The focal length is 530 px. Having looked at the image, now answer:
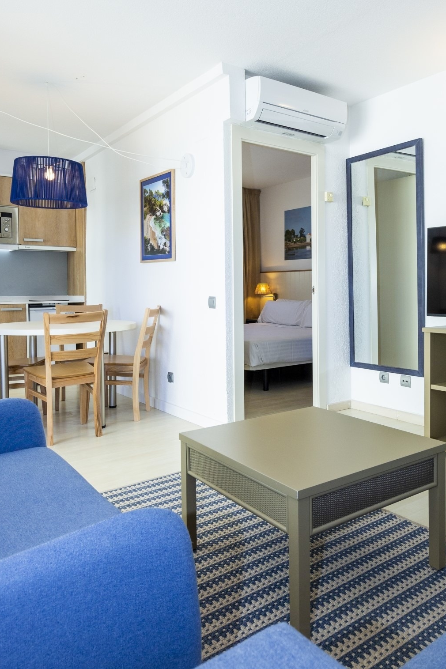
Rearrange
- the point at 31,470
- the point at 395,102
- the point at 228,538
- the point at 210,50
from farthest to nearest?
the point at 395,102 > the point at 210,50 > the point at 228,538 > the point at 31,470

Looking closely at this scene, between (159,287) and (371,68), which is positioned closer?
(371,68)

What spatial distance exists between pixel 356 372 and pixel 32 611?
155 inches

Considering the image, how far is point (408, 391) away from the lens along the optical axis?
4014 mm

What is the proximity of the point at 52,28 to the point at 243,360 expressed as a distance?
8.01 feet

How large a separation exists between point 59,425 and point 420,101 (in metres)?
3.63

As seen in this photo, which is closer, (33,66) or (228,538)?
(228,538)

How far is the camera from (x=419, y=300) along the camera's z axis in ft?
12.8

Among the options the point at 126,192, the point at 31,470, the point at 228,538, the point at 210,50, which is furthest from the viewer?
the point at 126,192

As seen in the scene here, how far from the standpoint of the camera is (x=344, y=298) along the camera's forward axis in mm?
4418

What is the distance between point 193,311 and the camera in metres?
4.09

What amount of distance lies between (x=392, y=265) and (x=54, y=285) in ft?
13.3

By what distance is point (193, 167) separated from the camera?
3.99m

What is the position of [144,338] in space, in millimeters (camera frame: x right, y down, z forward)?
(-611, 30, 4256)

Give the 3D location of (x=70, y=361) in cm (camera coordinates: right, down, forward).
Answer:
(-107, 19, 386)

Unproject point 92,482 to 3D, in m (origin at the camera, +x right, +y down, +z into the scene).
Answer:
(-0.68, 0.78, 2.90)

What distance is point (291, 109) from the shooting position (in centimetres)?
368

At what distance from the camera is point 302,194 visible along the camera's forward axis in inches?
282

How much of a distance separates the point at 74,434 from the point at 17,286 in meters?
2.91

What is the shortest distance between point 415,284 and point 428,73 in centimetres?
150

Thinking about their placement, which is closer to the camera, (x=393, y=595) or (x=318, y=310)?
(x=393, y=595)

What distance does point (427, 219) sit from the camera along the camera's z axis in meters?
3.79

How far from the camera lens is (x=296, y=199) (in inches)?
286
